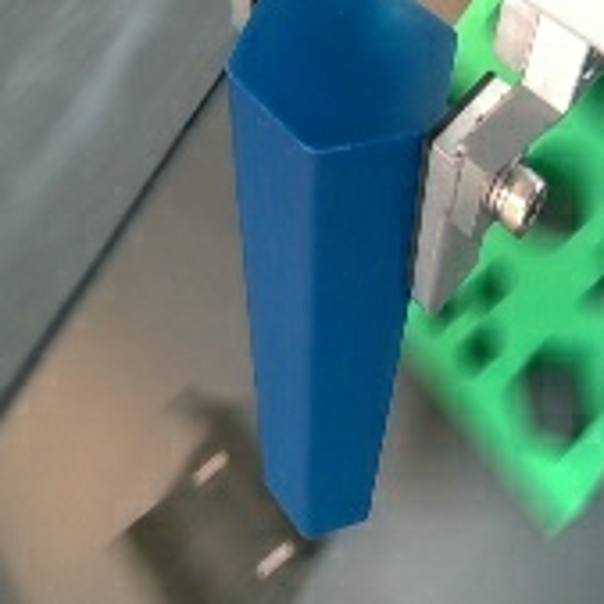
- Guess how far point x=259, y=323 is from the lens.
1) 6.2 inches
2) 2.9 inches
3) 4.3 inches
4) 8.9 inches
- 1)
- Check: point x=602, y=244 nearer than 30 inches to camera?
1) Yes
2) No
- 1)
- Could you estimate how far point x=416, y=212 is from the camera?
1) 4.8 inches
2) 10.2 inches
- 1)
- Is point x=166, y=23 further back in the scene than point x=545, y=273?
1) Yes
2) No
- 1)
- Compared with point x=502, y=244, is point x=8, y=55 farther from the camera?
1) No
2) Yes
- 2)
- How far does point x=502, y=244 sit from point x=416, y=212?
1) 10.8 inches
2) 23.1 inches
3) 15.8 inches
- 1)
